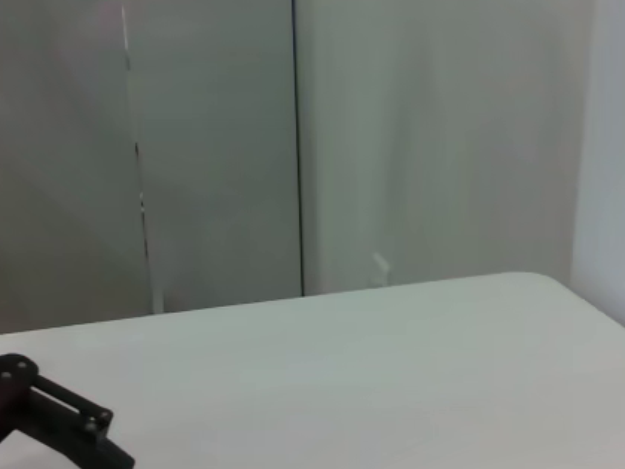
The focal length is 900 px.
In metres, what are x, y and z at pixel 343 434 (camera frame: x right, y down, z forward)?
(0.019, 0.127, 0.576)

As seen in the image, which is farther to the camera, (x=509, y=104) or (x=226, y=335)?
(x=509, y=104)

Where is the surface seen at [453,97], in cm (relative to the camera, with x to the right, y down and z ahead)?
(17.0, -16.6, 109.3)

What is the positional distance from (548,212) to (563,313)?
7.37 inches

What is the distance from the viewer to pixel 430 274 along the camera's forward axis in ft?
4.060

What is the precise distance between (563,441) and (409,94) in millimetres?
729

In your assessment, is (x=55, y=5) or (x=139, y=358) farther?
(x=55, y=5)

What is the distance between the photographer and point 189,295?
205.6cm

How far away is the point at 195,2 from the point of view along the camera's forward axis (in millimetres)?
1791

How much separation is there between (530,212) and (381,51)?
0.452 metres

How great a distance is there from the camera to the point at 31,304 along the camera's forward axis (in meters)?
2.008

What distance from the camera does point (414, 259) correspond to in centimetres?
128.9

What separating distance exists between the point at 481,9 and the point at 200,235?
1135 mm

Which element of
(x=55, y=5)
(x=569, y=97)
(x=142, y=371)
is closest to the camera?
(x=142, y=371)

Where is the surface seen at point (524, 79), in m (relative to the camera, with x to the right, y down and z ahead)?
(0.215, -0.157, 0.917)

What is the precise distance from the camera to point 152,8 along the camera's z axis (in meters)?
1.785

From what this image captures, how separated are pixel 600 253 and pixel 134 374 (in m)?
0.397

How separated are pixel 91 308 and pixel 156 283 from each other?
0.157 meters

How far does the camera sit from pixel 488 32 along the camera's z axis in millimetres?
977

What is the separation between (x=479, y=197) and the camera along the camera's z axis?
41.69 inches

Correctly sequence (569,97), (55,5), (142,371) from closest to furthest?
(142,371), (569,97), (55,5)

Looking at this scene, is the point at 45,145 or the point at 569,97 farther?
the point at 45,145

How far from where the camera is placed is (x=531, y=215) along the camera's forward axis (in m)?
0.945
